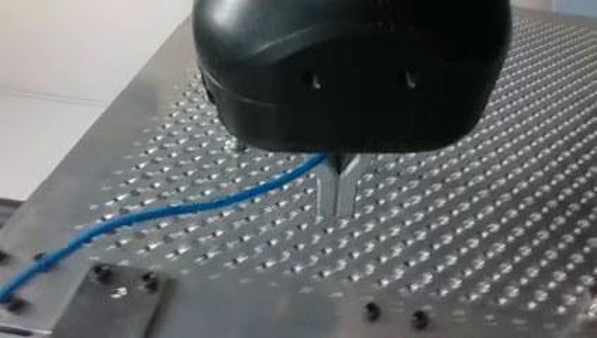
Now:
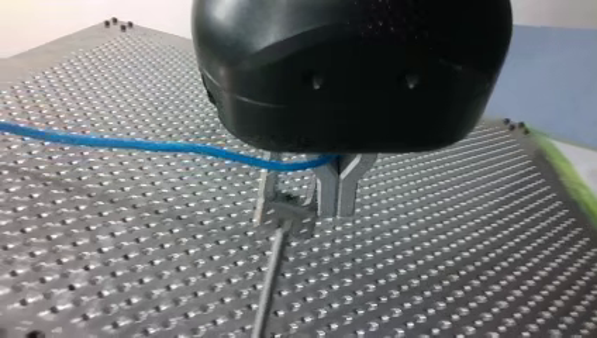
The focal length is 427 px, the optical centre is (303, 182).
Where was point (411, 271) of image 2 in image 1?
out of view
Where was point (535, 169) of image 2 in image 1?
out of view
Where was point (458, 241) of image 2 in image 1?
out of view
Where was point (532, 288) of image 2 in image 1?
out of view
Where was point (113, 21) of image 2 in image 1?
out of view
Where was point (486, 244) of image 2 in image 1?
out of view
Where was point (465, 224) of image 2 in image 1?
out of view
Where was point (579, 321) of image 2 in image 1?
out of view
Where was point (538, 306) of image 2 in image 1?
out of view
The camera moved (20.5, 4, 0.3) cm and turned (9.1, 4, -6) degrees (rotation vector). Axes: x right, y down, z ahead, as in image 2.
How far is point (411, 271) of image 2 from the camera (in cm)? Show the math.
Same point in image 1: out of view, so can't triangulate
Estimated depth ≈ 38.7 cm
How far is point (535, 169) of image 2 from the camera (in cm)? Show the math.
Same point in image 1: out of view, so can't triangulate
Estimated depth ≈ 65.3 cm
